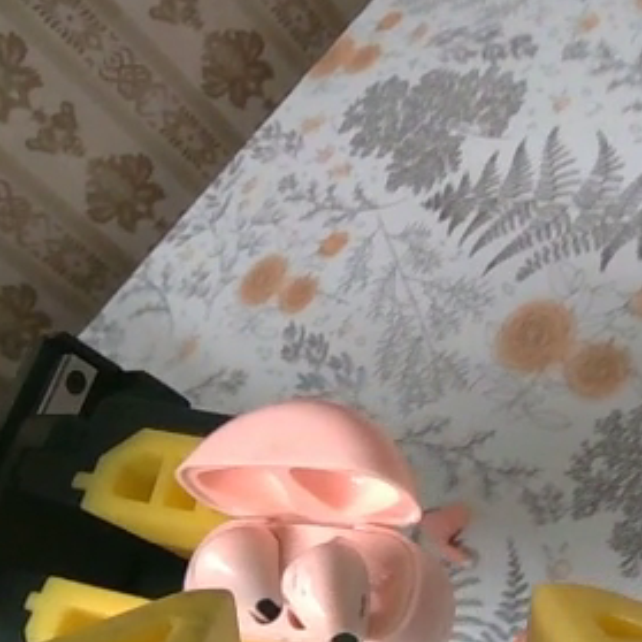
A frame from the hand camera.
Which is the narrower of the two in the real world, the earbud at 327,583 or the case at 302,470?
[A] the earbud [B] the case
A
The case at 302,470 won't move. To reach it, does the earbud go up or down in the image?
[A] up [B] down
A
